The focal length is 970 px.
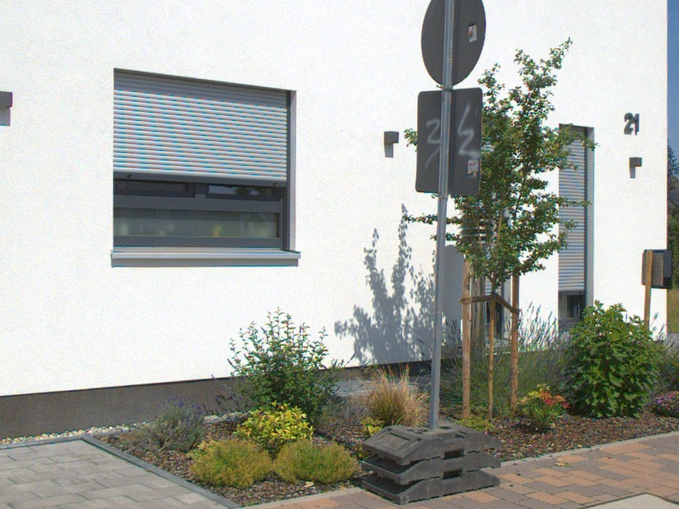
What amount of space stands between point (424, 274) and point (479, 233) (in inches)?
53.1

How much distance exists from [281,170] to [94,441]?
2810 millimetres

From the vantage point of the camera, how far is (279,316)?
328 inches

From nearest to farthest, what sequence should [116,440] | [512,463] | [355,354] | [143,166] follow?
1. [512,463]
2. [116,440]
3. [143,166]
4. [355,354]

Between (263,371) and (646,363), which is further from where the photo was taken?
(646,363)

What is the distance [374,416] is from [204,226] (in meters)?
2.09

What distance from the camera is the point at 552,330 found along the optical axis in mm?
8639

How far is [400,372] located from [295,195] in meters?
1.90

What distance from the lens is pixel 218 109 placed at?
8204mm

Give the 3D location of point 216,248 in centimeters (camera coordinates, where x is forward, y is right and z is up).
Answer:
(825, -104, 5)

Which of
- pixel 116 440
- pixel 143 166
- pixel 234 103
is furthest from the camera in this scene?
pixel 234 103

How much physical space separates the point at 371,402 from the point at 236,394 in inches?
48.2

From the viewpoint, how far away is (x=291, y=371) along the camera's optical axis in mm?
7172

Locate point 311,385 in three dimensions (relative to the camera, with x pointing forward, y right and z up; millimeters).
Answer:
(7238, -204, -927)

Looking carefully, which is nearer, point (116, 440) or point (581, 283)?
point (116, 440)

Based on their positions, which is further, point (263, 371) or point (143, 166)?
point (143, 166)

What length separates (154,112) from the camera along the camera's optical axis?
784 centimetres

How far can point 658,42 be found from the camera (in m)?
11.6

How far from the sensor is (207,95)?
322 inches

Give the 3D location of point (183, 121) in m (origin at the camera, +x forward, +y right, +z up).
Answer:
(8.04, -1.29, 1.04)

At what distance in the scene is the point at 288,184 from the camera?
28.2 ft

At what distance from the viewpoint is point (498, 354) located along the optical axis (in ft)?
26.3

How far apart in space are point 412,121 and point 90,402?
12.9ft
